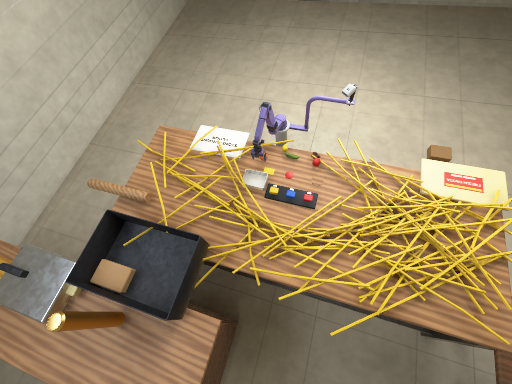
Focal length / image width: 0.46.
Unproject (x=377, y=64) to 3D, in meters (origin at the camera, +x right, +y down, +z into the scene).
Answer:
(1.880, -1.973, 3.815)

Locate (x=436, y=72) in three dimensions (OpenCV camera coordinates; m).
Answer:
(2.639, -1.747, 3.603)

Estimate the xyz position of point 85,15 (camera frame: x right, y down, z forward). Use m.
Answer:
(-2.321, -2.403, 3.356)

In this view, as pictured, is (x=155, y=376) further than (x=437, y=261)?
No

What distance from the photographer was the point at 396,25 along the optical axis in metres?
4.16

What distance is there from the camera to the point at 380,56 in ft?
12.74

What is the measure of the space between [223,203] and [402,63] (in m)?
3.67

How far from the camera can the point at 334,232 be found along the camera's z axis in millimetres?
1805

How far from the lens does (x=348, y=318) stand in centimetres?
238.6

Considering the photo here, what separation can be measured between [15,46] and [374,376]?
494.0 centimetres

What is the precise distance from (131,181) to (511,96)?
4792 millimetres

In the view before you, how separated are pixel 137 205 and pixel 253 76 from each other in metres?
2.92

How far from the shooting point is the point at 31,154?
309.3 centimetres

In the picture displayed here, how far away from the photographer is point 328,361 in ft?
7.40

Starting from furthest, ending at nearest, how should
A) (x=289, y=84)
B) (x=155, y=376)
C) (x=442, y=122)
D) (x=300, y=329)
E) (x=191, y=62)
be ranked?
(x=191, y=62) → (x=289, y=84) → (x=442, y=122) → (x=300, y=329) → (x=155, y=376)

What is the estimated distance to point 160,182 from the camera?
224.1cm

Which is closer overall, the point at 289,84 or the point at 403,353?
the point at 403,353

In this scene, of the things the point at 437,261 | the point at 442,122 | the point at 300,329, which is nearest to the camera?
the point at 437,261

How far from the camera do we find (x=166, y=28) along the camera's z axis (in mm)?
4872

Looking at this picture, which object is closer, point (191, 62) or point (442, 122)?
point (442, 122)

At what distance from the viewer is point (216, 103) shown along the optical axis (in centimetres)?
386.2

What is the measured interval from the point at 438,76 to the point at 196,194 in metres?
3.85

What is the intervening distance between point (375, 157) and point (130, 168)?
3318 mm
